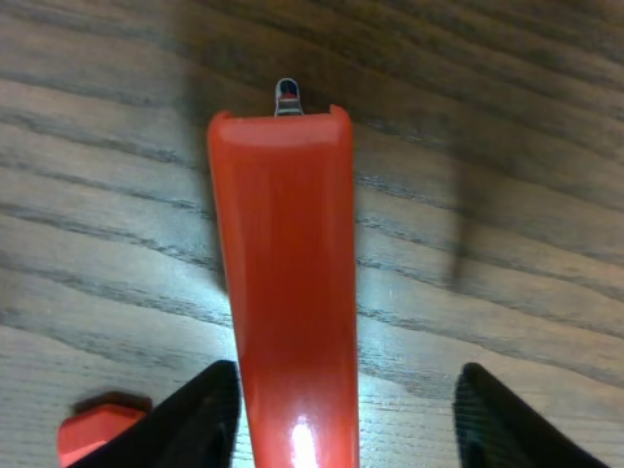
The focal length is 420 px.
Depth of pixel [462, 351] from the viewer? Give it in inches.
4.6 inches

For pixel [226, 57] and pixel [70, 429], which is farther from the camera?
pixel [70, 429]

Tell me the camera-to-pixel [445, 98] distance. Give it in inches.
3.4 inches

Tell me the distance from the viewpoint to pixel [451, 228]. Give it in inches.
3.9 inches

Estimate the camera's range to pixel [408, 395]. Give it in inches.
4.9 inches

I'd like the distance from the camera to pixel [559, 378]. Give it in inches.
4.8 inches

